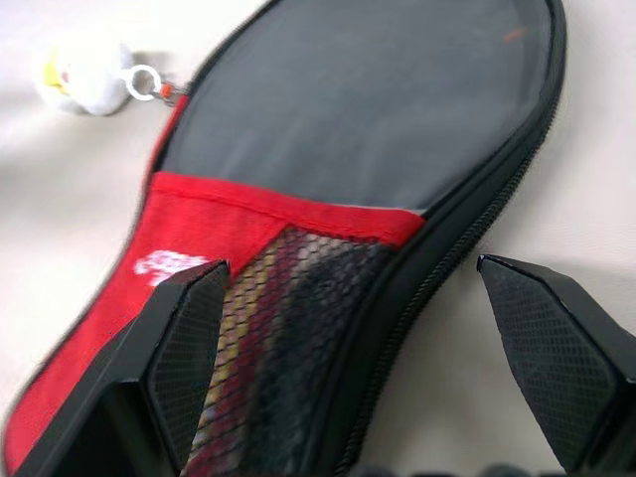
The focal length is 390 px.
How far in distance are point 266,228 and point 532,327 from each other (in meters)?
0.074

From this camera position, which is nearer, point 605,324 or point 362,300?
point 605,324

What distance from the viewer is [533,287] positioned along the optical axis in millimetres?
80

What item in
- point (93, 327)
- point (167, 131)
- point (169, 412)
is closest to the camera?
point (169, 412)

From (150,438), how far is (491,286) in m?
0.081

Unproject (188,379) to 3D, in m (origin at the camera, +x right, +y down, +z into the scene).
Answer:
(-0.023, 0.026, 0.073)

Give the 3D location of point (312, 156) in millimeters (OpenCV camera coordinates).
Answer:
(0, -29, 140)

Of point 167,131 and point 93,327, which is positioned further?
point 167,131

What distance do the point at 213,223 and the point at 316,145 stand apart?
0.154 ft

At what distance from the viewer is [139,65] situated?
10.31 inches

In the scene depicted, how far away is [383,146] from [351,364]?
72 millimetres

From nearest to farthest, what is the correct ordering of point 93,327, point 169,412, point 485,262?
1. point 169,412
2. point 485,262
3. point 93,327

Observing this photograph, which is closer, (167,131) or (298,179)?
(298,179)

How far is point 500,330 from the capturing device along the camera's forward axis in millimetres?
93

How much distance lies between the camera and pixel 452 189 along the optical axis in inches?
4.29

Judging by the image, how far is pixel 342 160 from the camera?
0.437ft

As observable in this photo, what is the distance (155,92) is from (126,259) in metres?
0.145

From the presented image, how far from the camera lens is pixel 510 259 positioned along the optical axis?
9.5cm

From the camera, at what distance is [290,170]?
0.462 feet

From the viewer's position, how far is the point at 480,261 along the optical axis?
3.87 inches

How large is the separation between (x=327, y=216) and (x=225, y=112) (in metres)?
0.085

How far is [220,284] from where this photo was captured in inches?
3.78

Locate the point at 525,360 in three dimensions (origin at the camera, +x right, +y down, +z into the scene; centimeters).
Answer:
(4.4, 2.5, 8.1)
